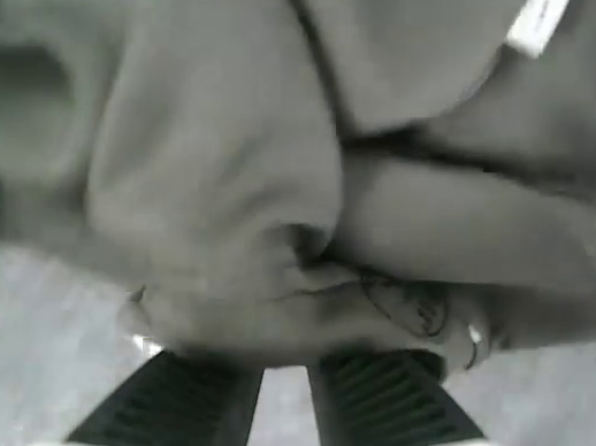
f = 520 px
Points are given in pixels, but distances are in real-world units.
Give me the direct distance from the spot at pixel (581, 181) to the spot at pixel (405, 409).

My estimate is 8 centimetres.

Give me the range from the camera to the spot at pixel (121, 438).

It's roughly 8 centimetres from the lens.

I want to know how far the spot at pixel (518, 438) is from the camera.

The camera is 17 centimetres from the spot at pixel (518, 438).

